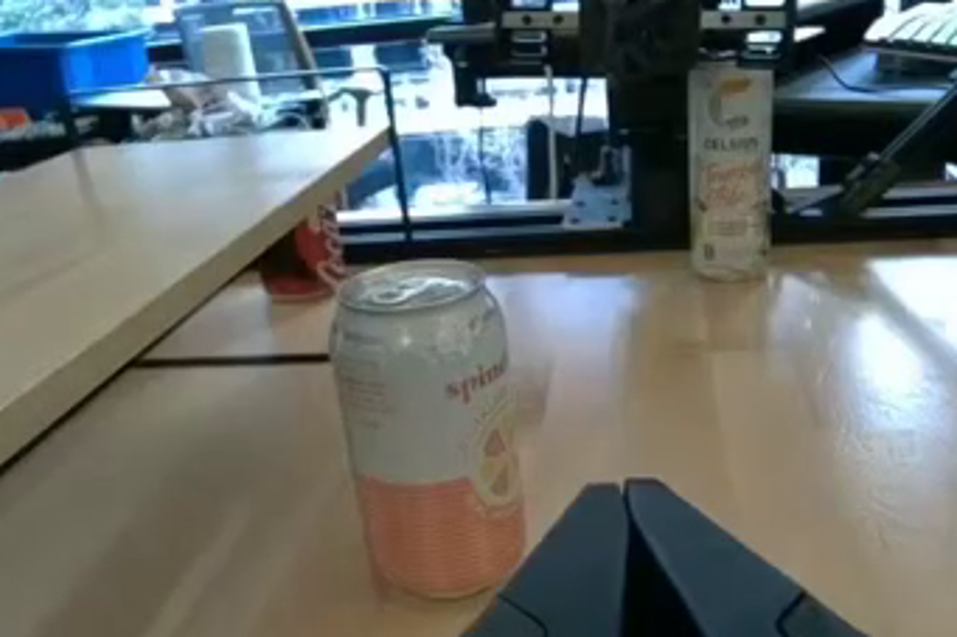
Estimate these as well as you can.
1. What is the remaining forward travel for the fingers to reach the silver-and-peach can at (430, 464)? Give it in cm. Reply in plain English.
The axial distance from the jaws to the silver-and-peach can at (430, 464) is 18.9 cm.
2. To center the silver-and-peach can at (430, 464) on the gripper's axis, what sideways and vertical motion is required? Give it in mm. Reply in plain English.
Aligning the claw with the silver-and-peach can at (430, 464) in the gripper's own frame takes 44 mm to the left and 87 mm down.
